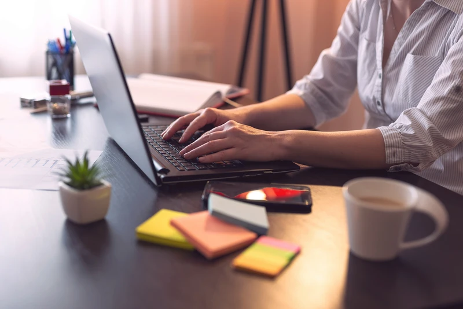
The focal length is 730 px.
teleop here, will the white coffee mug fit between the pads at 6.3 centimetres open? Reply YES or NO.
NO

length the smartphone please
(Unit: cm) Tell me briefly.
Looks like 13.9 centimetres.

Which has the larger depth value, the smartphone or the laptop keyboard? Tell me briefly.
The laptop keyboard.

